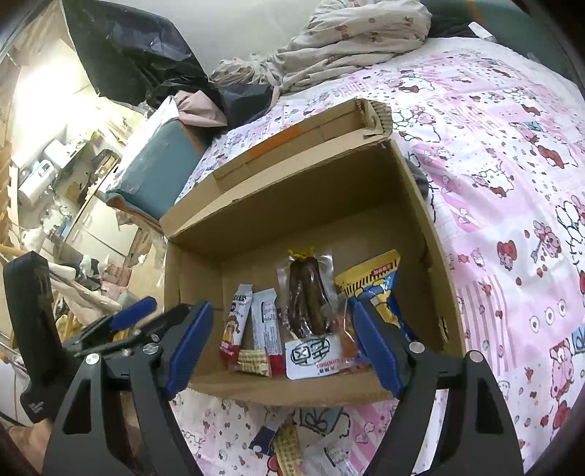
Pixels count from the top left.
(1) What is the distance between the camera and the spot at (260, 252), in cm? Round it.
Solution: About 31 cm.
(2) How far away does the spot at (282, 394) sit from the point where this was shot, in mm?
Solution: Depth: 159 mm.
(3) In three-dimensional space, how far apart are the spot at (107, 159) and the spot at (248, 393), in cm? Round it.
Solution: My estimate is 326 cm.
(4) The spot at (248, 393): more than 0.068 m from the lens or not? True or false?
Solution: True.
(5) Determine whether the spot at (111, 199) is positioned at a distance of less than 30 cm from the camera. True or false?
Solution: False.
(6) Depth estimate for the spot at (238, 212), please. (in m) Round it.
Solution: The spot at (238, 212) sits about 0.23 m away.
